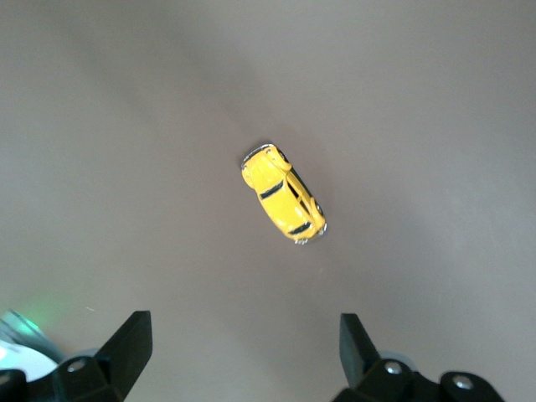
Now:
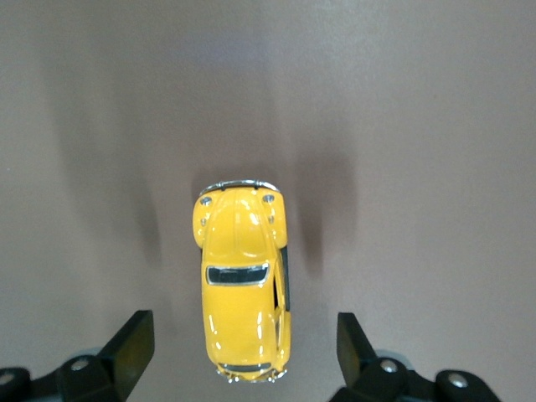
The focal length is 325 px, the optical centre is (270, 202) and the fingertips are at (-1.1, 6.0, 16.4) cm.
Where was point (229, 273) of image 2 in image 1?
[268, 192]
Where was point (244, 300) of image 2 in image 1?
[280, 199]
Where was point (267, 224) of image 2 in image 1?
[273, 162]
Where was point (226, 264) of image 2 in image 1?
[265, 189]
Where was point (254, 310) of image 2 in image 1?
[287, 202]
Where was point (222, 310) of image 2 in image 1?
[273, 208]
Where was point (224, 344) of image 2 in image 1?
[284, 221]
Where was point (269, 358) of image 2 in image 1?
[310, 220]
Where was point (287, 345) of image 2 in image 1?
[317, 211]
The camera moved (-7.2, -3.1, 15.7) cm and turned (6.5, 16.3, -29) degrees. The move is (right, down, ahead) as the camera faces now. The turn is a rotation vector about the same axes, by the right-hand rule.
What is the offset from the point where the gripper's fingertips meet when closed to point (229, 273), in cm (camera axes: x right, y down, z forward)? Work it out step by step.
Same point in image 1: (268, 192)
Lens distortion: small
With the camera's turn undone = (268, 192) rotated by (-6.5, -16.3, 29) degrees = (173, 204)
Shift in y = 204 - 273 = -69 px
Pixels from centre = 204 - 202 = 2 px
Depth = (focal length · move down - pixels from centre · move ahead) / shift = (325 · (-3.1) - 2 · 15.7) / (-69) = (-1007.5 - 31.4) / (-69) = -1038.9 / (-69) = 15.1 cm
Right of the camera = (x - centre x) · depth / focal length = (229 - 270) · 15.1 / 325 = -1.9 cm
Down from the camera = (y - centre y) · depth / focal length = (273 - 202) · 15.1 / 325 = 3.3 cm
From the fingertips = (right, down, depth) - fingertips = (-1.9, 3.3, 15.1) - (-1.1, 6.0, 16.4) = (-0.8, -2.7, -1.3) cm
Between the fingers? no
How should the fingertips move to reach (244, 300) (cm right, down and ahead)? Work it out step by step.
Same point in image 1: (280, 199)
Lens distortion: small
With the camera's turn undone = (280, 199) rotated by (-6.5, -16.3, 29) degrees = (180, 217)
Shift in y = 217 - 300 = -83 px
Pixels from centre = 217 - 202 = 15 px
Depth = (focal length · move down - pixels from centre · move ahead) / shift = (325 · (-3.1) - 15 · 15.7) / (-83) = (-1007.5 - 235.5) / (-83) = -1243 / (-83) = 15.0 cm
Right of the camera = (x - centre x) · depth / focal length = (244 - 270) · 15.0 / 325 = -1.2 cm
Down from the camera = (y - centre y) · depth / focal length = (300 - 202) · 15.0 / 325 = 4.5 cm
From the fingertips = (right, down, depth) - fingertips = (-1.2, 4.5, 15.0) - (-1.1, 6.0, 16.4) = (-0.1, -1.5, -1.4) cm
Between the fingers? maybe
